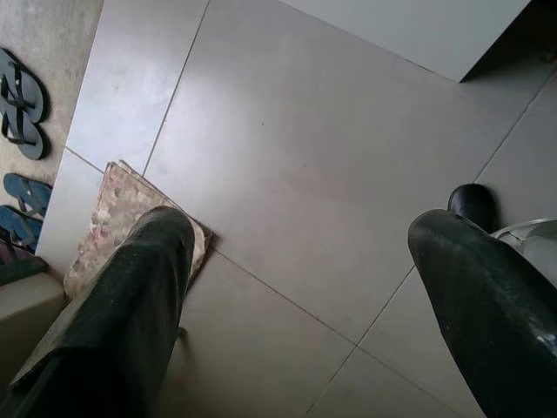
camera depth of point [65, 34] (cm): 86.4
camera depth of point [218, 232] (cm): 76.1
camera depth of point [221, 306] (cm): 80.1
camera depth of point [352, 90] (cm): 61.9
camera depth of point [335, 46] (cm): 61.4
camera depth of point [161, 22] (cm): 71.3
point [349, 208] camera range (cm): 66.4
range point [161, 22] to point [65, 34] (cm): 32.8
